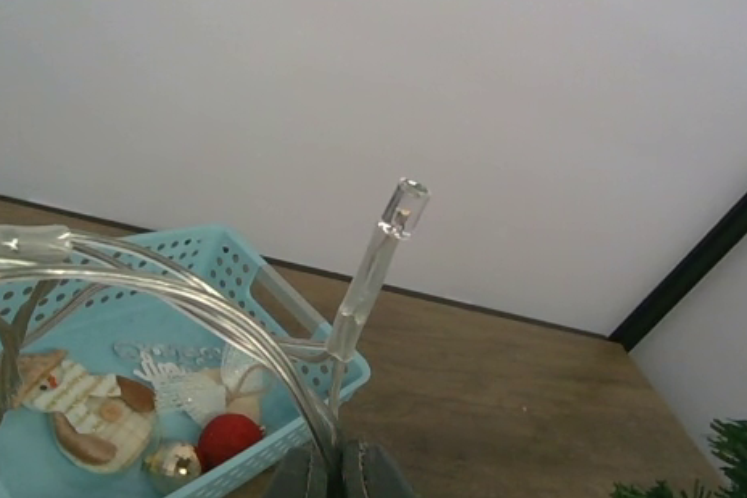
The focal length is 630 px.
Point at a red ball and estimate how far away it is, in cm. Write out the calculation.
Location: (232, 432)
Endpoints: (199, 451), (252, 421)
Size in pixels = √((252 - 199)² + (451 - 421)²) = 61 px
Actual size ≈ 4.3 cm
Distance from the camera = focal length · actual size / size in pixels = 630 · 4.3 / 61 = 44.4 cm
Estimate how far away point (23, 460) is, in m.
0.416
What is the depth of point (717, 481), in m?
0.804
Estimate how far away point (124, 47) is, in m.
0.584
